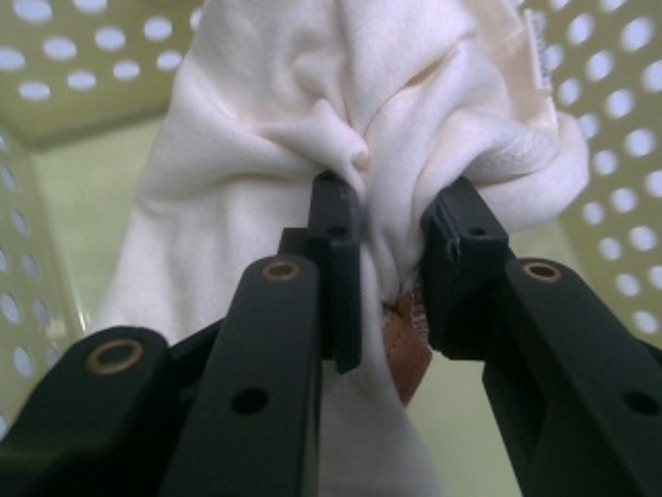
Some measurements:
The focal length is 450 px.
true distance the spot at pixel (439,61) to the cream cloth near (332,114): 28mm
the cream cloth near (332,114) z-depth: 103mm
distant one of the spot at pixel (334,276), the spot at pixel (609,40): the spot at pixel (609,40)
